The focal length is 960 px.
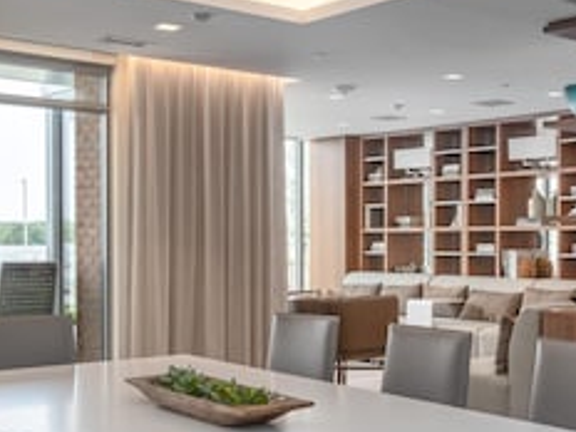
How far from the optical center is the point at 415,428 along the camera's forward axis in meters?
2.59

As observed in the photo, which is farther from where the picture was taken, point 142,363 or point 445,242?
point 445,242

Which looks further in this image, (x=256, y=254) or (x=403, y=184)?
(x=403, y=184)

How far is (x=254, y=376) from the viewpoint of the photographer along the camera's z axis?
3.66 metres

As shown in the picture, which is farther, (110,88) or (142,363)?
(110,88)

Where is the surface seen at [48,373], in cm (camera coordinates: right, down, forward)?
(-89, 60, 379)

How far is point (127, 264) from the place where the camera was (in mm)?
6761

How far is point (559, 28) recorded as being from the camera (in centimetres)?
530

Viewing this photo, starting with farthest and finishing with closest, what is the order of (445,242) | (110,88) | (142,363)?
(445,242)
(110,88)
(142,363)

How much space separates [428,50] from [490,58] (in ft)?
1.66

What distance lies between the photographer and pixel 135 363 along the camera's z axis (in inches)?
162

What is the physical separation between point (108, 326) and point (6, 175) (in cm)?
120

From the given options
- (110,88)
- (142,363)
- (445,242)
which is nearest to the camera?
(142,363)

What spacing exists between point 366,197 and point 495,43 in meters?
5.91

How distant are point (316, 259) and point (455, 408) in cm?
910

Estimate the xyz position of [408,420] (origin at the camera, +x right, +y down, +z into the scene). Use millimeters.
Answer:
(343, 584, 2703)

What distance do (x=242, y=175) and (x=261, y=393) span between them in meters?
4.60

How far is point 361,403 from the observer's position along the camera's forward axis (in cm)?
300

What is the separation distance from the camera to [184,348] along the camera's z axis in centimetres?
696

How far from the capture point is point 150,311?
6824 millimetres

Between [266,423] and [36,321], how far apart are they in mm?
1900

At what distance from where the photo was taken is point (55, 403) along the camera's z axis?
310 centimetres

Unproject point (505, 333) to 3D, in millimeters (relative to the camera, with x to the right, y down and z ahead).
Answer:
(1383, 752, 5990)
